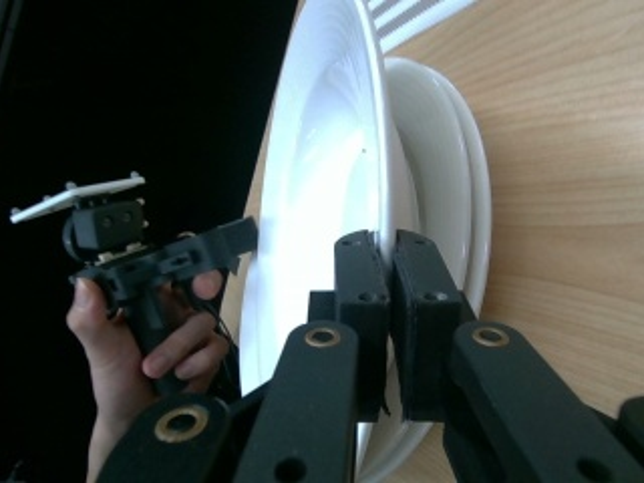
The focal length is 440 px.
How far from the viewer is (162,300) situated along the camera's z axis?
303 millimetres

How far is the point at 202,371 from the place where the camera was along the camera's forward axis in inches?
12.00

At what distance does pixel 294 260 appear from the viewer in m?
0.259

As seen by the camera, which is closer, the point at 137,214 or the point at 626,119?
the point at 626,119

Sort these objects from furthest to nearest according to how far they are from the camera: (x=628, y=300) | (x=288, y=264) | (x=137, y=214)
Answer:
(x=137, y=214) > (x=288, y=264) > (x=628, y=300)

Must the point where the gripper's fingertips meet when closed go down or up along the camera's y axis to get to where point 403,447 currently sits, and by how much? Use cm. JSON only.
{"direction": "down", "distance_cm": 6.8}

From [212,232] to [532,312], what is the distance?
0.185 m

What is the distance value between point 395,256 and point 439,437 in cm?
13.2

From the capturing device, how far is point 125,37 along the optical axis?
107.6 centimetres

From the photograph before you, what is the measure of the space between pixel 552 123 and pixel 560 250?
0.053m

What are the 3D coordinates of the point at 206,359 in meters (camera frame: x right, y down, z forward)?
(-0.080, 0.081, 0.306)

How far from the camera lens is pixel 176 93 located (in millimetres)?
1129

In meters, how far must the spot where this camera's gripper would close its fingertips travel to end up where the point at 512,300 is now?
0.085

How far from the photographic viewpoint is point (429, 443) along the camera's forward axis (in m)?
0.192

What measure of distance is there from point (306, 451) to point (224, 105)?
1213mm

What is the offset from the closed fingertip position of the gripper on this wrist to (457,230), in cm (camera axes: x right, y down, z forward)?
(3.0, -1.0, 3.1)

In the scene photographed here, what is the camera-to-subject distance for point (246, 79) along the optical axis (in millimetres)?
1190

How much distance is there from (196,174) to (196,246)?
93.2 cm

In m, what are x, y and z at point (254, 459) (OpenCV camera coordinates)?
(-0.007, 0.024, 0.048)

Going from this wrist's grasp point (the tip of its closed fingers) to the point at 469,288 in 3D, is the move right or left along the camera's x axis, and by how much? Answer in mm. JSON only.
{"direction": "right", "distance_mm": 34}

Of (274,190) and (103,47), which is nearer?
(274,190)

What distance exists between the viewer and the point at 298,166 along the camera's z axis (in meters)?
0.257

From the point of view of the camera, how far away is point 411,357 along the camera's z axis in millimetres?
76

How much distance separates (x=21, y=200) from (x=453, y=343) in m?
1.171

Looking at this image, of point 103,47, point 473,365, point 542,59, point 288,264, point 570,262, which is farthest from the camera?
point 103,47

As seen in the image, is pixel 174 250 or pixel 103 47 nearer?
pixel 174 250

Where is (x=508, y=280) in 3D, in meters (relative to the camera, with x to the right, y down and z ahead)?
(0.076, 0.016, 0.174)
